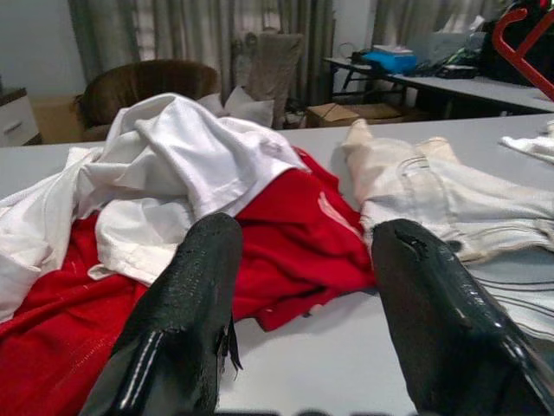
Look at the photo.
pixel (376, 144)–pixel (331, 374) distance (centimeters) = 32.3
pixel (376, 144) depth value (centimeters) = 46.9
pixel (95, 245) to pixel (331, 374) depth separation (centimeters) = 3.7
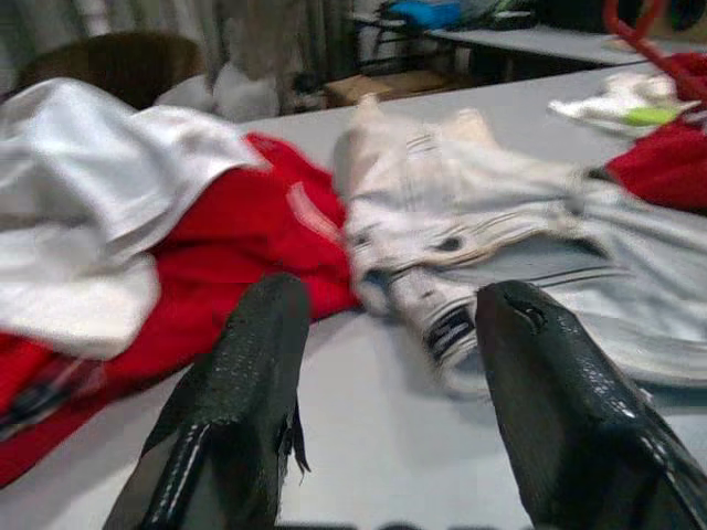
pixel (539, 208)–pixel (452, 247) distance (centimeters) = 6.8
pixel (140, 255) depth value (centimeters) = 27.1
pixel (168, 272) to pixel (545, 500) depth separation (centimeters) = 20.7
